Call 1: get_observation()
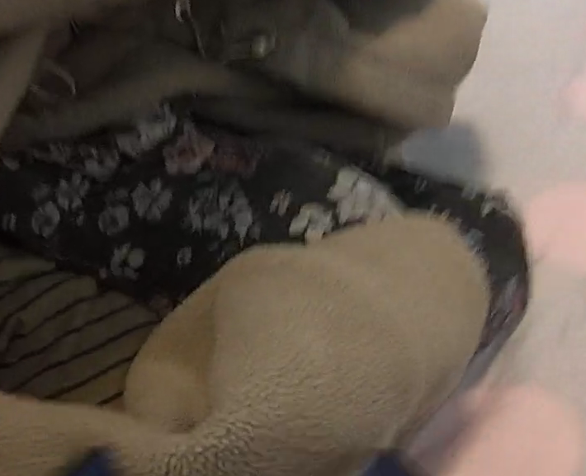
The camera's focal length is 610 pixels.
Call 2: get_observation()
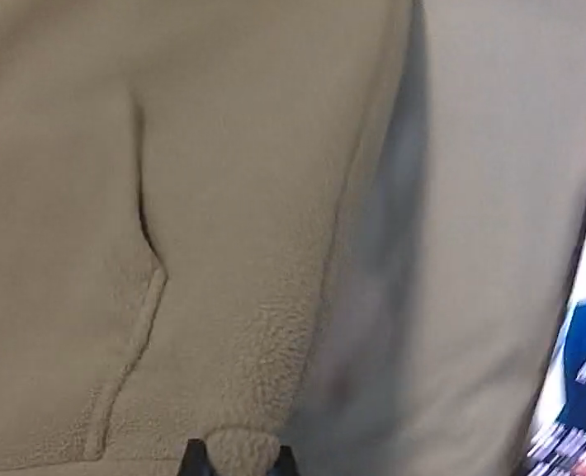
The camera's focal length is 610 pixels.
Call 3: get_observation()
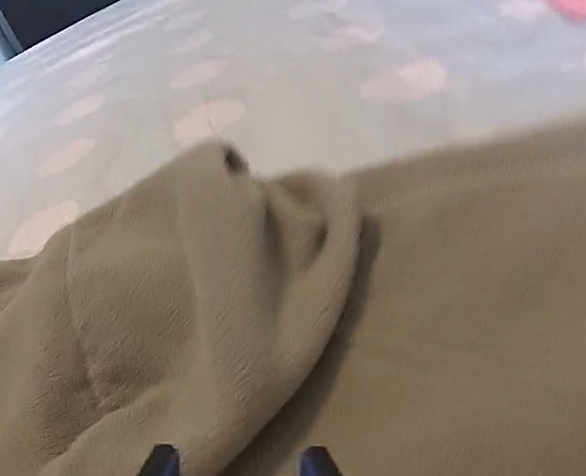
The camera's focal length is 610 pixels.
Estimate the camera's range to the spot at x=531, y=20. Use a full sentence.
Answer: The z-distance from the camera to the spot at x=531, y=20 is 52.3 centimetres.
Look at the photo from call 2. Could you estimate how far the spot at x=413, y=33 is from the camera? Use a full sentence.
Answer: The spot at x=413, y=33 appears at a camera distance of 32.1 centimetres.
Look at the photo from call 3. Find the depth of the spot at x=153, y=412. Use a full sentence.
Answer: The photo places the spot at x=153, y=412 at a depth of 25.0 centimetres.
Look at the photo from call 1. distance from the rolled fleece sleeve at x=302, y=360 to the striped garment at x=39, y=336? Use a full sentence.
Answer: The striped garment at x=39, y=336 lies at a distance from the rolled fleece sleeve at x=302, y=360 of about 12.4 centimetres.
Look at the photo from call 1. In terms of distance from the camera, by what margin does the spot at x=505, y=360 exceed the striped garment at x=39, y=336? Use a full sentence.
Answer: Relative to the striped garment at x=39, y=336, the spot at x=505, y=360 is further back by 4.6 centimetres.
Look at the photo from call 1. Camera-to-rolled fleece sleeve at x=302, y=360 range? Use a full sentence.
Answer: The distance from the camera to the rolled fleece sleeve at x=302, y=360 is 15.9 centimetres.
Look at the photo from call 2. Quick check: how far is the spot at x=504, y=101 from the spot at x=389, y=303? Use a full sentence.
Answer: Going straight from the spot at x=504, y=101 to the spot at x=389, y=303 covers 12.0 centimetres.
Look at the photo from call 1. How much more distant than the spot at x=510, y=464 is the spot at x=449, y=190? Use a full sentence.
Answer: The additional distance from the camera to the spot at x=449, y=190, beyond the spot at x=510, y=464, is 8.3 centimetres.
